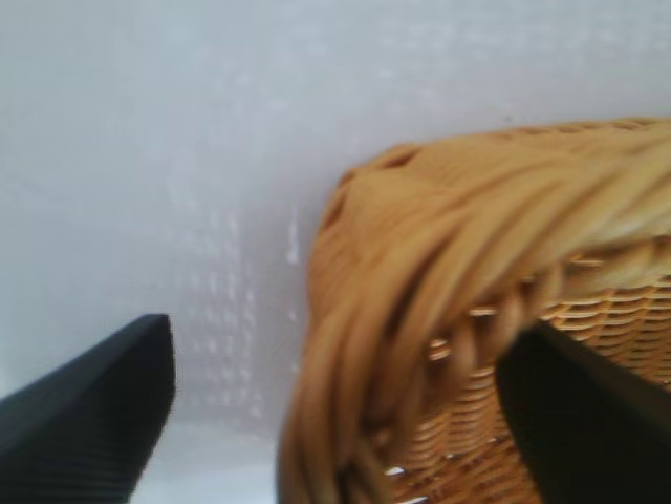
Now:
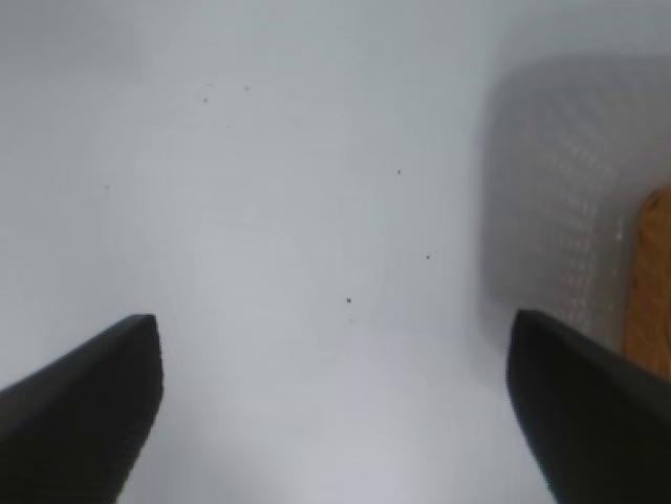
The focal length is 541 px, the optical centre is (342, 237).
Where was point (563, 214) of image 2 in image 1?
[160, 234]
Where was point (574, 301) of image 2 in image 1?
[216, 380]
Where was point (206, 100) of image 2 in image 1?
out of view
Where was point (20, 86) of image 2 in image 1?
out of view
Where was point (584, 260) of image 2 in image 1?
[224, 312]
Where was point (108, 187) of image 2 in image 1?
out of view
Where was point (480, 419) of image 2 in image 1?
out of view
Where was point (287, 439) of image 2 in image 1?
out of view
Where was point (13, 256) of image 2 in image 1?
out of view
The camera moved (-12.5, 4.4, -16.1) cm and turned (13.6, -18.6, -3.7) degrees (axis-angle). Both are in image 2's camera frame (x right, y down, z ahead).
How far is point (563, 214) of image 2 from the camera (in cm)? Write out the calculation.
Match in image 1: (160, 234)
Lens distortion: small
Corrected for the turn = (160, 234) rotated by (-13.6, 18.6, 3.7) degrees = (337, 356)
Disparity in x = 337 - 563 = -226 px
Pixels from centre = 337 - 342 = -5 px
Depth = (focal length * move right - pixels from centre * move ahead) / disparity = (541 * (-12.5) - (-5) * (-16.1)) / (-226) = (-6762.5 - 80.5) / (-226) = -6843 / (-226) = 30.3 cm
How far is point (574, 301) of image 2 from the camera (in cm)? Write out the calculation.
Match in image 1: (216, 380)
Lens distortion: small
Corrected for the turn = (216, 380) rotated by (-13.6, 18.6, 3.7) degrees = (377, 521)
Disparity in y = 521 - 301 = 220 px
Pixels from centre = 521 - 237 = 284 px
Depth = (focal length * move down - pixels from centre * move ahead) / disparity = (541 * 4.4 - 284 * (-16.1)) / 220 = (2380.4 - (-4572.4)) / 220 = 6952.8 / 220 = 31.6 cm
